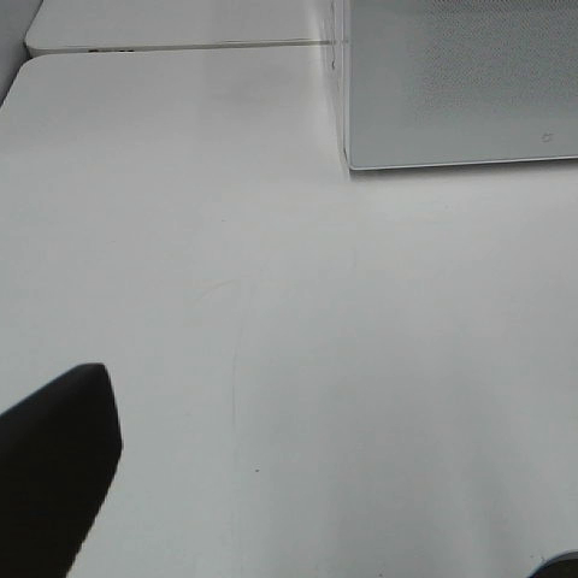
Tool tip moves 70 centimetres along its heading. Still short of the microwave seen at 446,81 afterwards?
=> No
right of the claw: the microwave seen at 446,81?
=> Yes
